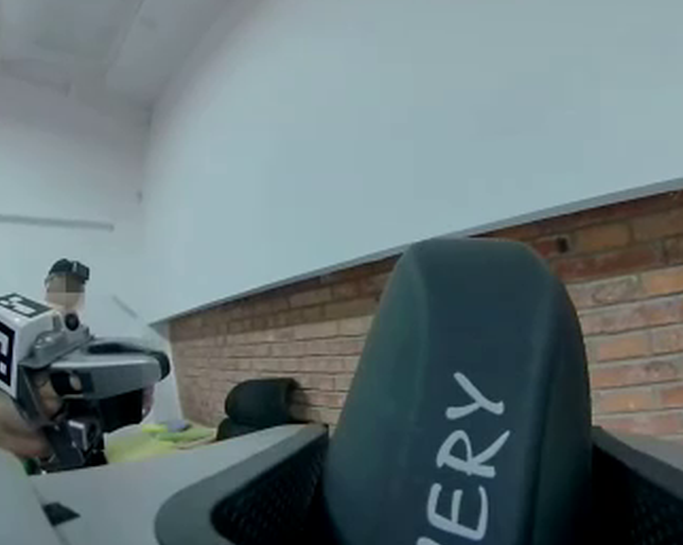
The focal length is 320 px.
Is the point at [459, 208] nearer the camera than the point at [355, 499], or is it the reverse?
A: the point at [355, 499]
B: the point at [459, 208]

A

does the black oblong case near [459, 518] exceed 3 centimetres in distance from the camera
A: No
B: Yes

B

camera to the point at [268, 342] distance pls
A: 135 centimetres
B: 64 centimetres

A

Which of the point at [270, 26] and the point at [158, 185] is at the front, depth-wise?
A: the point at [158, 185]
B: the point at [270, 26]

B

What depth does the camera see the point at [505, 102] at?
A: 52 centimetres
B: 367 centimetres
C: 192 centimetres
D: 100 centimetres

A

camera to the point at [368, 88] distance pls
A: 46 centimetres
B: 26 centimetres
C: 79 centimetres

C

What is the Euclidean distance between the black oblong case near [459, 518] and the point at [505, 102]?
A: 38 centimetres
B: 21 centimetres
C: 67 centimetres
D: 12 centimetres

C

